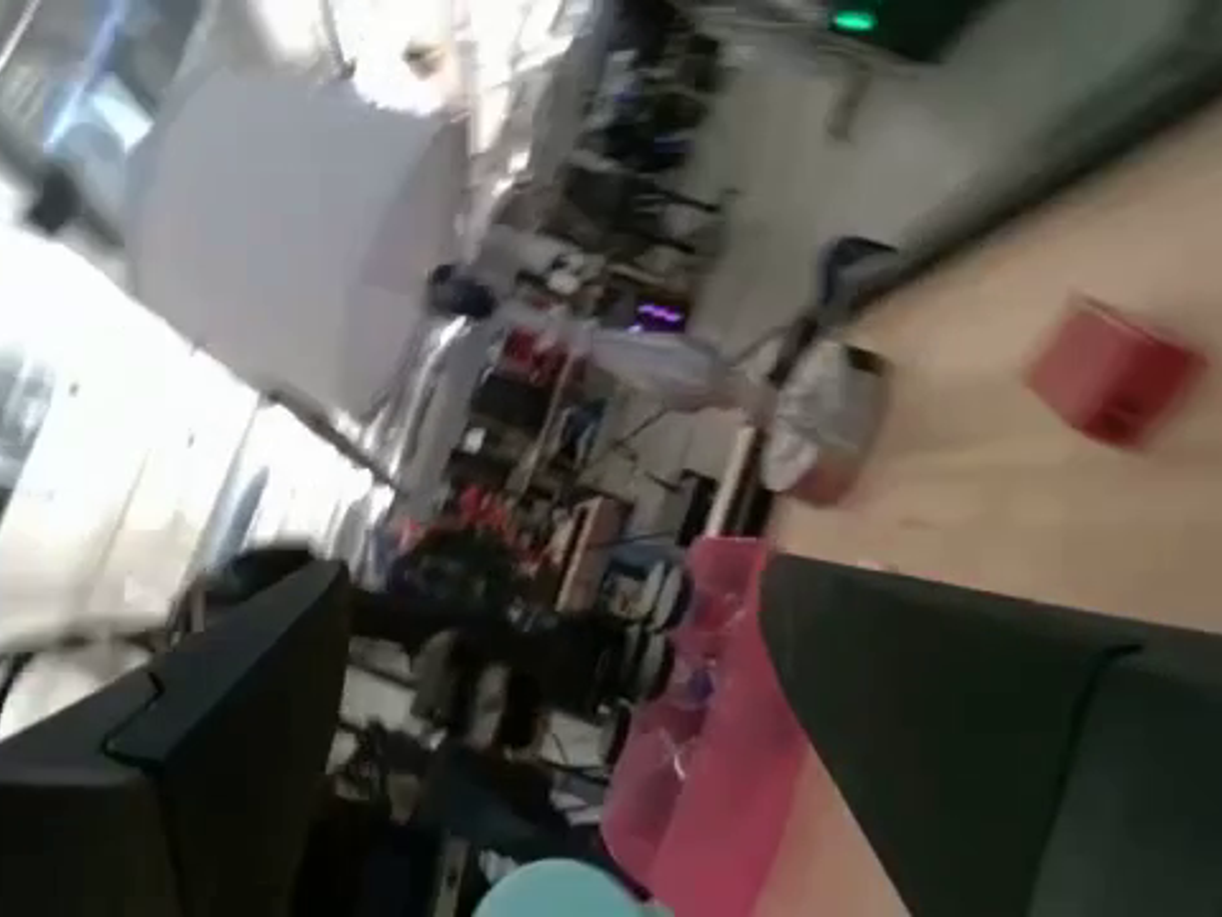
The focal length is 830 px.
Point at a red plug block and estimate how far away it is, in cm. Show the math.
Pixel: (1116, 370)
Endpoints: (1055, 337), (1166, 409)
Size in pixels = sqrt((1166 - 1055)^2 + (409 - 337)^2) = 132 px
Actual size: about 5.3 cm
Distance from the camera = focal length * actual size / size in pixels = 830 * 5.3 / 132 = 33.3 cm
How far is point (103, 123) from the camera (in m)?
2.74
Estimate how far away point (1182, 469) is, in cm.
30.9
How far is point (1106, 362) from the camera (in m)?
0.33
